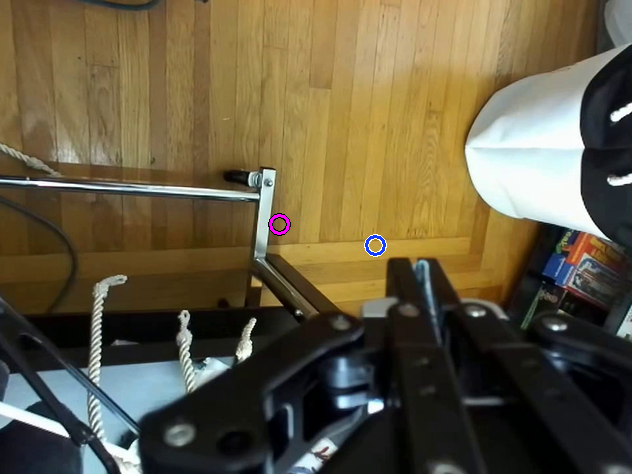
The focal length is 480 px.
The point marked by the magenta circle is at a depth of 104.8 centimetres.
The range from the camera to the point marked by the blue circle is 116.0 centimetres.
